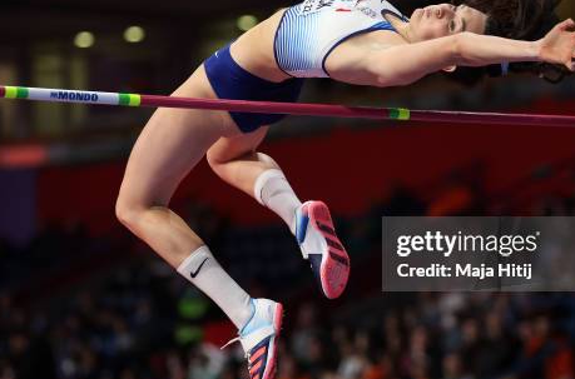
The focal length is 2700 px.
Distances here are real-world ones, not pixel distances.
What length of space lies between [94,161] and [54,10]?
226 cm

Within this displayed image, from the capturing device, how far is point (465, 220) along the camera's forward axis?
12.5 metres

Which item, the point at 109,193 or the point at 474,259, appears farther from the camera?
the point at 109,193

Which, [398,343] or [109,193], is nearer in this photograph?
[398,343]

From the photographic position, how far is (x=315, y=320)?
86.9ft

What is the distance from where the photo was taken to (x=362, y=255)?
28.8m

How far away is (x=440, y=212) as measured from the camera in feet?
87.6

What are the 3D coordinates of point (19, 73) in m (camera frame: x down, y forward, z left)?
(-1.86, 43.16, 4.29)

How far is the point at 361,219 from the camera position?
2958 centimetres

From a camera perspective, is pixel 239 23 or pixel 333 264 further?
pixel 239 23

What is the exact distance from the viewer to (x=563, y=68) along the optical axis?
9205 millimetres

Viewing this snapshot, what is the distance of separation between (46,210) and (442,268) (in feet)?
91.6

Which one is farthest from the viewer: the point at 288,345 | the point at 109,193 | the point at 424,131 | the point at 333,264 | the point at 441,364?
the point at 109,193

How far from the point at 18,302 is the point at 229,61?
25.8 m

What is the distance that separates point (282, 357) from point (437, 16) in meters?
14.1

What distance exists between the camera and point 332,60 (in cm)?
977

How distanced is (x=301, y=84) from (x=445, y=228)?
5.09 ft

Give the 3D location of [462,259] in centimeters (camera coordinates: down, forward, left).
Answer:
(32, 1236, -80)

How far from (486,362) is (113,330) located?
920 centimetres

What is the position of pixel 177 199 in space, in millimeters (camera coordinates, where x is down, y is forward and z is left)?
(130, 35133, 1435)

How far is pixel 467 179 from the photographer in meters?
30.2

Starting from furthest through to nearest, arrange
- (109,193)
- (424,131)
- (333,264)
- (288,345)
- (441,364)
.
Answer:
1. (109,193)
2. (424,131)
3. (288,345)
4. (441,364)
5. (333,264)

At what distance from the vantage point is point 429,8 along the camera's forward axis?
396 inches
